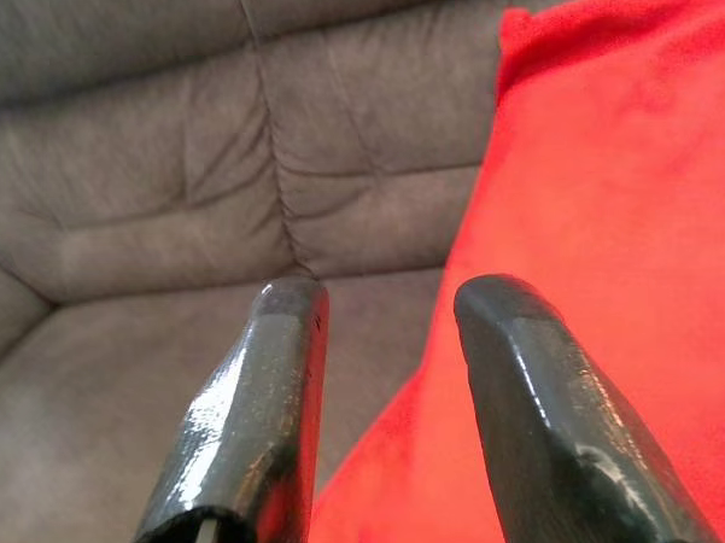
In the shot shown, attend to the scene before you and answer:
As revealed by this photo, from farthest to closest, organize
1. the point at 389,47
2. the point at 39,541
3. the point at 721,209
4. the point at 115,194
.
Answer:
the point at 115,194
the point at 389,47
the point at 39,541
the point at 721,209

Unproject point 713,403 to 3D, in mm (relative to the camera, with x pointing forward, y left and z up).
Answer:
(248, -178, -67)

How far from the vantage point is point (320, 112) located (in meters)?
0.593

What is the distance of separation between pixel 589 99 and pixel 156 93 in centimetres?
52.7

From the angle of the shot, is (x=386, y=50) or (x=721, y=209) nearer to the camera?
(x=721, y=209)

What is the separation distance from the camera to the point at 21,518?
451 millimetres

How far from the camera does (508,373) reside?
7.0 centimetres

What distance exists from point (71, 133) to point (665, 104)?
2.357 ft

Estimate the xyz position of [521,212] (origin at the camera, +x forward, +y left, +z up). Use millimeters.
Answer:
(402, -131, 48)

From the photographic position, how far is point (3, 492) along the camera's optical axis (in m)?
0.479

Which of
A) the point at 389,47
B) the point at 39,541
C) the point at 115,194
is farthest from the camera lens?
the point at 115,194

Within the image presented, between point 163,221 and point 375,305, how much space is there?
341 mm

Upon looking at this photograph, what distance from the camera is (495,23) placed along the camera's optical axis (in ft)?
1.669

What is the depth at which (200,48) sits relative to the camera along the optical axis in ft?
2.009

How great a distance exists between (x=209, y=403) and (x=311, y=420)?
0.049ft

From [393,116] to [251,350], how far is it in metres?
0.533

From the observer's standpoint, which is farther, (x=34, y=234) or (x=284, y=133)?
(x=34, y=234)

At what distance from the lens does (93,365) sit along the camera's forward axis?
62.1 centimetres

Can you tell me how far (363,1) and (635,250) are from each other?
0.397m

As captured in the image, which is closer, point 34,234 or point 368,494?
point 368,494

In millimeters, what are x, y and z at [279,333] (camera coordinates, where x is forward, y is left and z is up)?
(71, 12, -9)

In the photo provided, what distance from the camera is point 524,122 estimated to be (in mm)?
467

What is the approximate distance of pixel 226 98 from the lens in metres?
0.628
